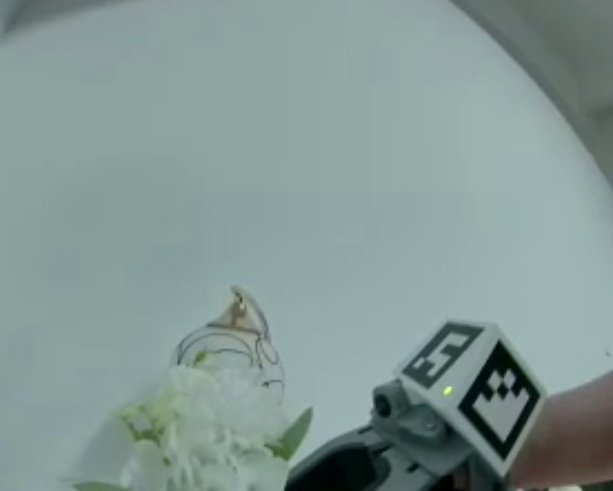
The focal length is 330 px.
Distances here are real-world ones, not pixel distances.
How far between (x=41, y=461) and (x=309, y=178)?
61.6 cm

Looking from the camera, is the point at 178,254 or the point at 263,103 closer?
the point at 178,254

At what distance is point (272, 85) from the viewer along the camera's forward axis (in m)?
0.661

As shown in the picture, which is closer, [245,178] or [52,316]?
[52,316]

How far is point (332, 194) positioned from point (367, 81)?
13.35 inches

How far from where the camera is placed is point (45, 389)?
0.325m

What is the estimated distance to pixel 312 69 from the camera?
72.6 centimetres

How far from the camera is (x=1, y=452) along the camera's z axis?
265 mm

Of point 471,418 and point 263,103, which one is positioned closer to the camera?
point 471,418

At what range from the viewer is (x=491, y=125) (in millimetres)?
1014

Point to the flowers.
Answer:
(192, 458)

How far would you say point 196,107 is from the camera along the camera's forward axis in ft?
1.871

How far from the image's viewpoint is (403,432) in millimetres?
195

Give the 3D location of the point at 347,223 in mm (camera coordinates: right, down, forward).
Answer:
(75, -42, 641)

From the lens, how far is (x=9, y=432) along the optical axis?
0.281 m

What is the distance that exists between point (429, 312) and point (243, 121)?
0.502 metres

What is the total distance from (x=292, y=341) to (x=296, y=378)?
0.203 ft

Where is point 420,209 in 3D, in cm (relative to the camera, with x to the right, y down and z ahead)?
(24.3, -8.3, 74.3)
